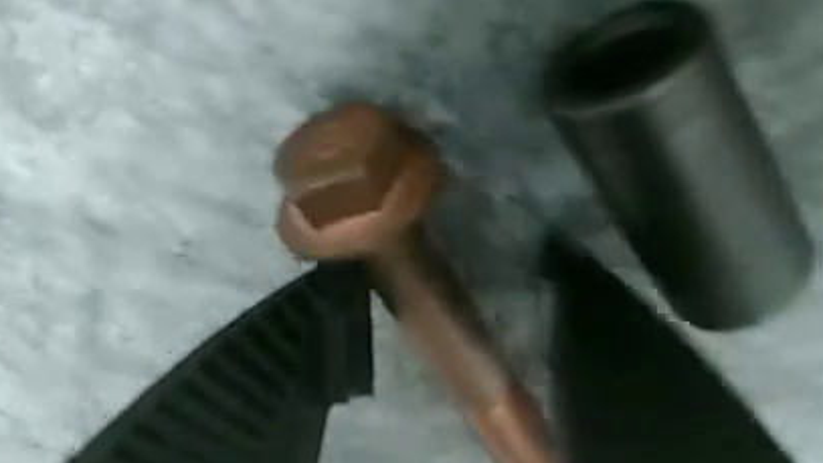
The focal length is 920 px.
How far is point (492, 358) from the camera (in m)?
0.117
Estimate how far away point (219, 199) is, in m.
0.124
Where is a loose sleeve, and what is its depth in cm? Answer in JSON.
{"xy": [674, 158], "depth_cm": 9.0}
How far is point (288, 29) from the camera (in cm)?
10.7
